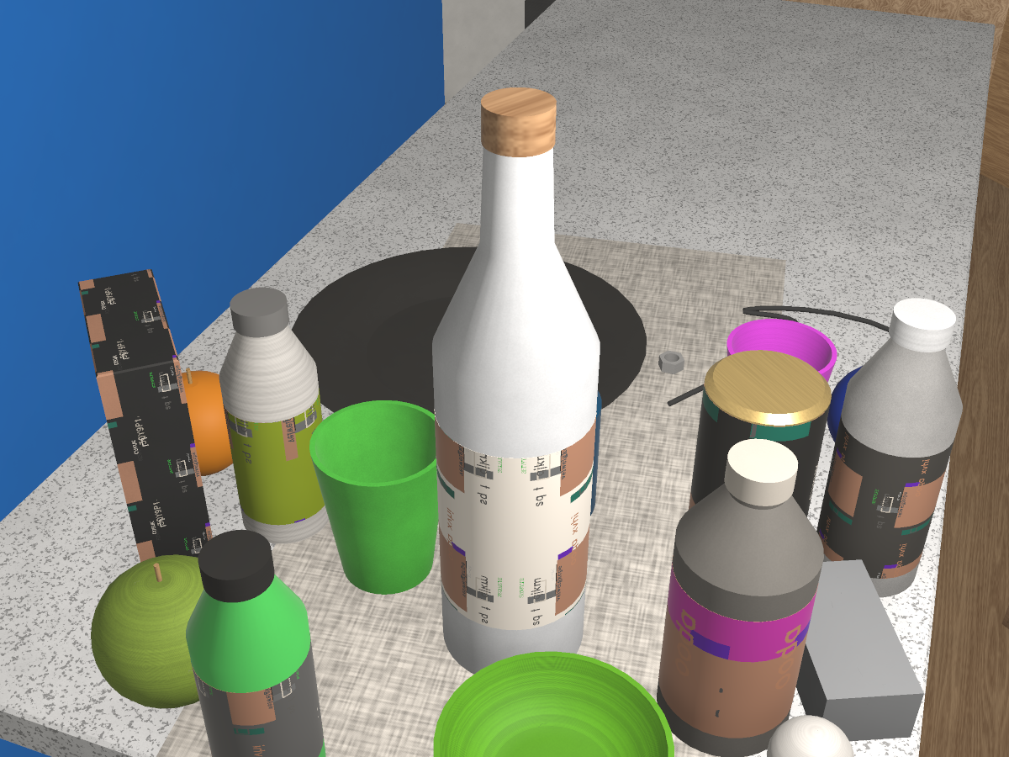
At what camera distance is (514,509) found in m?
0.543

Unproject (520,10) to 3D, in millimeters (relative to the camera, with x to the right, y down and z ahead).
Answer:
(50, -1129, 3634)

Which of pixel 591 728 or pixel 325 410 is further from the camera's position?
pixel 325 410

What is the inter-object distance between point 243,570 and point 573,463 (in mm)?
154

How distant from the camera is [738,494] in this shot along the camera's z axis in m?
0.508

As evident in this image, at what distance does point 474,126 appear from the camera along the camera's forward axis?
1193 mm

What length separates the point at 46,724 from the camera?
0.593m

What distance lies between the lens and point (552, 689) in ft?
1.940

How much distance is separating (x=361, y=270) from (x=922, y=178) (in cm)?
53.9

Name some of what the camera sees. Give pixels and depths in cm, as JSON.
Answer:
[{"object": "nut", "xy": [671, 362], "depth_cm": 83.7}, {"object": "box", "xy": [146, 413], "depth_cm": 56.8}]

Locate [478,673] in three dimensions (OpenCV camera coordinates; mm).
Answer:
(-13, 145, 581)

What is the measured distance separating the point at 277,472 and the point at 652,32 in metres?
0.940

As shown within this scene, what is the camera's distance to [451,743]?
55.8 centimetres

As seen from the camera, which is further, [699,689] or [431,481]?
[431,481]

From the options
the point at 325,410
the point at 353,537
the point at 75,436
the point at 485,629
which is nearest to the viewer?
the point at 485,629

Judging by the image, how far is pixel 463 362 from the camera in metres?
0.510

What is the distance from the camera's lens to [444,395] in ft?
1.730

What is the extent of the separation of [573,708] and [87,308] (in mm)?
315
